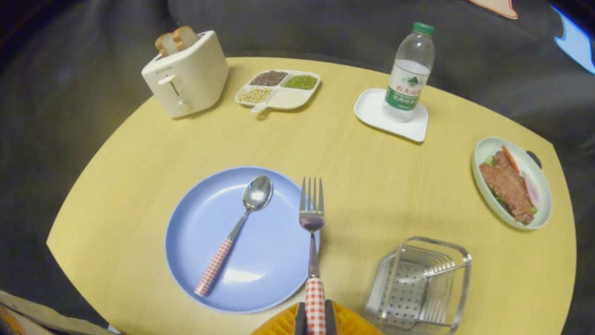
How far apart, point to point, are the spoon at (235, 232) and the table at (372, 181)? Reply in plain English.
The direct distance between the spoon at (235, 232) and the table at (372, 181) works out to 0.207 metres.
Quick one: depth of the table at (372, 181)? Reply in plain English.
From the viewpoint of this photo, the table at (372, 181) is 0.329 metres away.
Compute the depth of the plate at (199, 232) in camera coordinates. Reply in plain English.
Measured from the camera, the plate at (199, 232) is 0.298 metres away.
depth from camera for the holder at (422, 289)
Reply in plain English.
The z-distance from the camera to the holder at (422, 289) is 0.222 metres.
I'd like the distance from the camera to the spoon at (235, 232). Reply in plain English.
The z-distance from the camera to the spoon at (235, 232) is 0.287 metres.
How far from the camera would you say the spot at pixel (498, 123) is? Reply in plain English.
Relative to the camera, the spot at pixel (498, 123) sits at a depth of 0.403 metres.
Give me the direct distance from the plate at (199, 232) to the holder at (422, 289). Reply in plain English.
The estimated distance from the holder at (422, 289) to the plate at (199, 232) is 0.308 metres.
